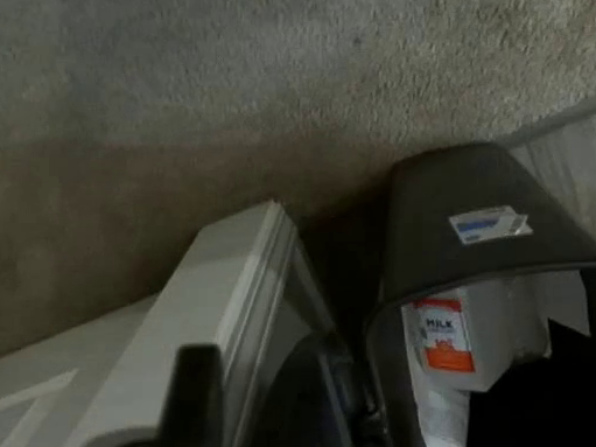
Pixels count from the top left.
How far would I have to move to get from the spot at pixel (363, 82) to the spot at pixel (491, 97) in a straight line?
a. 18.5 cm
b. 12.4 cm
a
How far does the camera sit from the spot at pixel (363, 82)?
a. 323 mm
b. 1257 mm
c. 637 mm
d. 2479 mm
b
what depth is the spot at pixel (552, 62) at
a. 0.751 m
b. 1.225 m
b
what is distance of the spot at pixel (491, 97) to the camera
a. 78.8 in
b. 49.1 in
b
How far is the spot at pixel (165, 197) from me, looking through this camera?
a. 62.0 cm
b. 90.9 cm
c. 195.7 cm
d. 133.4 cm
d
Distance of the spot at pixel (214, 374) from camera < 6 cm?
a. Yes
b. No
b
